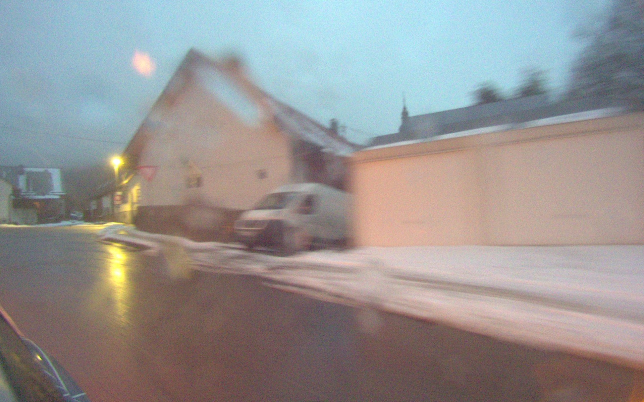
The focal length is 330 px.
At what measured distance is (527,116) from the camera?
6.97 meters

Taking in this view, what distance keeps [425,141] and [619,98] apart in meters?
3.64

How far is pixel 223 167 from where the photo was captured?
54.5 feet

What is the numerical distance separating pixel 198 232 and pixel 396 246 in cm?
750

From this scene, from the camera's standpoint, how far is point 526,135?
22.6ft

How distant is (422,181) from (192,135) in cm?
1359

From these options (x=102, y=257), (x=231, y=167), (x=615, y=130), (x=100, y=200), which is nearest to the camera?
(x=615, y=130)

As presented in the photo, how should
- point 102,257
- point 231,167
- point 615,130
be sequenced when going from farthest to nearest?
1. point 231,167
2. point 102,257
3. point 615,130

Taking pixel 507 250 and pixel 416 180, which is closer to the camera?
pixel 507 250

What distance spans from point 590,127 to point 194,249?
1005 cm

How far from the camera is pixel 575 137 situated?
6531 mm

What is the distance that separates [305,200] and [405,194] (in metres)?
3.67

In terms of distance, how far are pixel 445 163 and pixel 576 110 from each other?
8.48 feet

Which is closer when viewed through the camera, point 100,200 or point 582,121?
point 582,121

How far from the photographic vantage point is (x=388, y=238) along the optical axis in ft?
26.4

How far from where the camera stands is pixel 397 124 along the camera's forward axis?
790cm

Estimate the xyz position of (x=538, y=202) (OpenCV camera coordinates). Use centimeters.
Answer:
(451, 4, 681)

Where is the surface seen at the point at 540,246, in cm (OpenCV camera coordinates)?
(442, 90, 663)

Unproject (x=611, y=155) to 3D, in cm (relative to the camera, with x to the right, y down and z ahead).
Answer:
(556, -82, 631)

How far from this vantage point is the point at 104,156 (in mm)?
13873

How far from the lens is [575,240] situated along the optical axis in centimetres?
651

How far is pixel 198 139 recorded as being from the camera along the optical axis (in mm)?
17384
